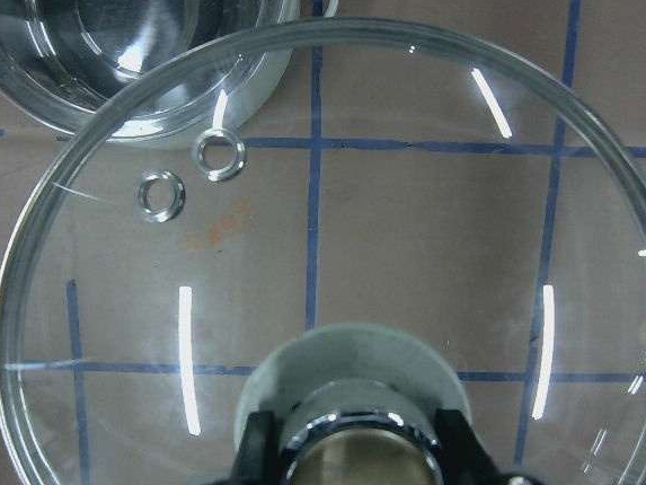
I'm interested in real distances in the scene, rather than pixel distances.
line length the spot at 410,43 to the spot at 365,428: 0.12 metres
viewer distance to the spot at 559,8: 0.49 metres
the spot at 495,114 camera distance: 0.51 metres
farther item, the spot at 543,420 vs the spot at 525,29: The spot at 543,420
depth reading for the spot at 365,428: 0.13 metres
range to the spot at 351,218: 0.52 metres
